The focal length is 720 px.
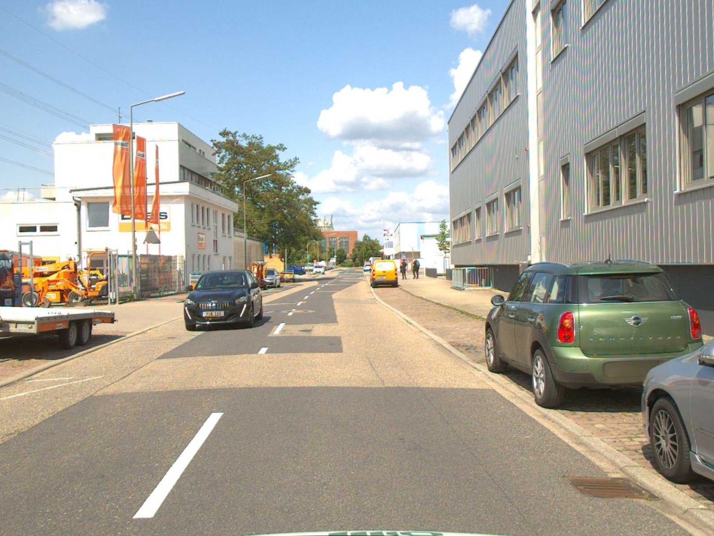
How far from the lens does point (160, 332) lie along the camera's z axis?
18203 mm

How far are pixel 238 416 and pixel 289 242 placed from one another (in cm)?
6791

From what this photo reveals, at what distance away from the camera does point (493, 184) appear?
33.4 meters

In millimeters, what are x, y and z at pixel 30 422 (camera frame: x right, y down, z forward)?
(-3401, 1530, 7467)

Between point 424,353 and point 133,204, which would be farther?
point 133,204

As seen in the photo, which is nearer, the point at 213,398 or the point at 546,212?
the point at 213,398

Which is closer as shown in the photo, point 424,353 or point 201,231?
point 424,353

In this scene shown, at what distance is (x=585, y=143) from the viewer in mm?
19733

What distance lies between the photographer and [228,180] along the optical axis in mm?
74087

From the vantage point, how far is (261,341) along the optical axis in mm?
14892

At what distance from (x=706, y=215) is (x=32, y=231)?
44.5 metres

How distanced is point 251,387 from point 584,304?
13.3ft

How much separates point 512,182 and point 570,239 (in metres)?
8.06

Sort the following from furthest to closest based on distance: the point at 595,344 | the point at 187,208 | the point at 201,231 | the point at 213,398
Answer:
1. the point at 201,231
2. the point at 187,208
3. the point at 213,398
4. the point at 595,344

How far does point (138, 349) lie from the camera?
14410 mm

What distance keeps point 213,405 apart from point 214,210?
43.7 meters

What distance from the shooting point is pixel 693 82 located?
43.0 ft

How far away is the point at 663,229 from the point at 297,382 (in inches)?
349

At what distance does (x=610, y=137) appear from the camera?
17624mm

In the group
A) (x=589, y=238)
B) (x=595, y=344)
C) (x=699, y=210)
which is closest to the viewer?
(x=595, y=344)

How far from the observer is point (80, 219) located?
42606 mm

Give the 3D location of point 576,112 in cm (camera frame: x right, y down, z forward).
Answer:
(623, -419, 2050)

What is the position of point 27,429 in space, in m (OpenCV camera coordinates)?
(-3.26, 1.52, 7.10)
